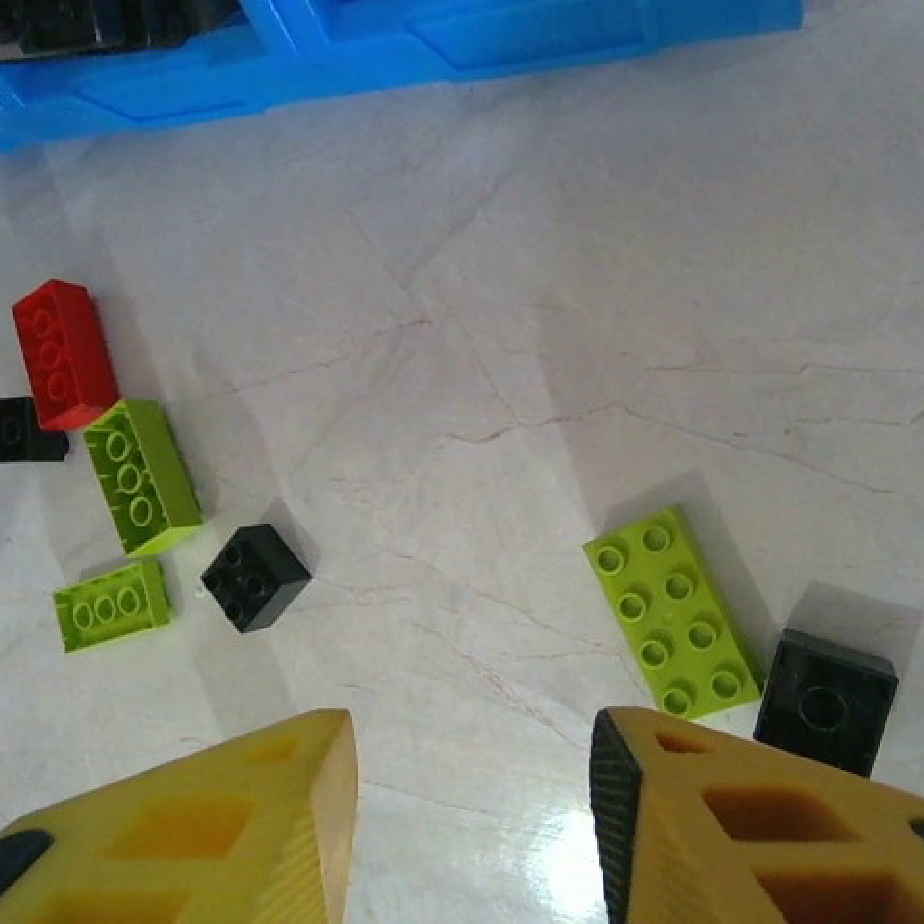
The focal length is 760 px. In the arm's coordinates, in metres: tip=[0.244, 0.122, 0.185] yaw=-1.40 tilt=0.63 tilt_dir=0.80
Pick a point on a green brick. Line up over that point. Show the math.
Green brick: pixel (672, 611)
Spot straight below the gripper: (672, 593)
Offset right in the picture ≈ 0.000 m
Offset up in the picture ≈ -0.005 m
Picture right, in the arm's axes = (cos(yaw), sin(yaw)) = (cos(-1.40), sin(-1.40)) = (0.170, -0.985)
Picture up, in the arm's axes = (-sin(yaw), cos(yaw)) = (0.985, 0.170)
Move = offset right × picture right + offset up × picture up = 0.000 × (0.170, -0.985) + (-0.005) × (0.985, 0.170) = (-0.005, -0.001) m
New position = tip + move = (0.244, 0.122) + (-0.005, -0.001) = (0.239, 0.121) m
Length of the move = √((-0.005)² + (-0.001)²) = 0.005 m
Lined up already (within 0.02 m)? 0.005 < 0.02, so yes
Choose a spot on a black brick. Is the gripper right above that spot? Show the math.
Black brick: pixel (824, 701)
Spot straight below the gripper: (672, 593)
Offset right in the picture ≈ 0.043 m
Offset up in the picture ≈ -0.030 m
Picture right, in the arm's axes = (cos(yaw), sin(yaw)) = (cos(-1.40), sin(-1.40)) = (0.170, -0.985)
Picture up, in the arm's axes = (-sin(yaw), cos(yaw)) = (0.985, 0.170)
Move = offset right × picture right + offset up × picture up = 0.043 × (0.170, -0.985) + (-0.030) × (0.985, 0.170) = (-0.022, -0.047) m
New position = tip + move = (0.244, 0.122) + (-0.022, -0.047) = (0.222, 0.075) m
Length of the move = √((-0.022)² + (-0.047)²) = 0.052 m
Lined up (within 0.02 m)? 0.052 ≥ 0.02, so no
